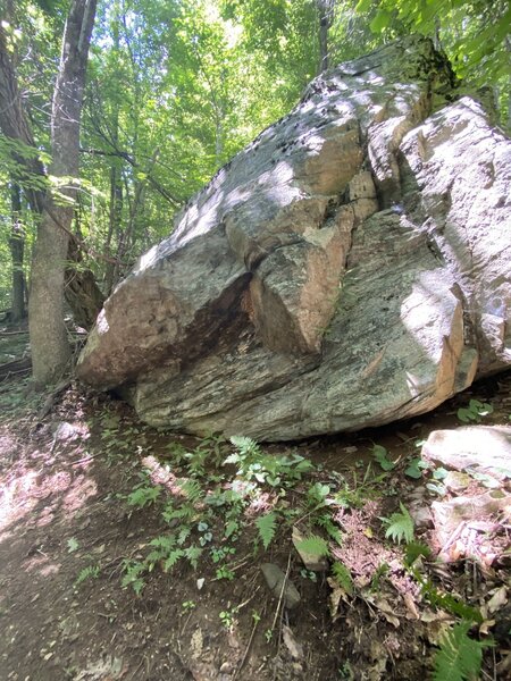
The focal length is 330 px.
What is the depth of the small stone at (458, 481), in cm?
258.8
